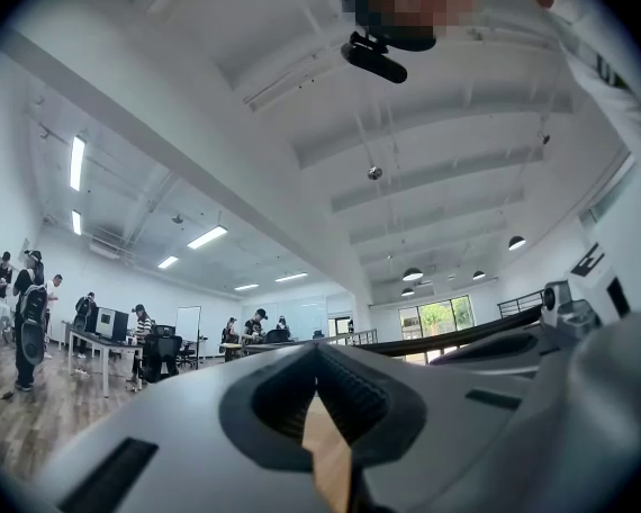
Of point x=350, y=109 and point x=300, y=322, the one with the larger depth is point x=300, y=322.
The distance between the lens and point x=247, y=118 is 1.51 m.
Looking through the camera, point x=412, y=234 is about 4.76 m away.
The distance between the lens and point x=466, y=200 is 3.67 m.
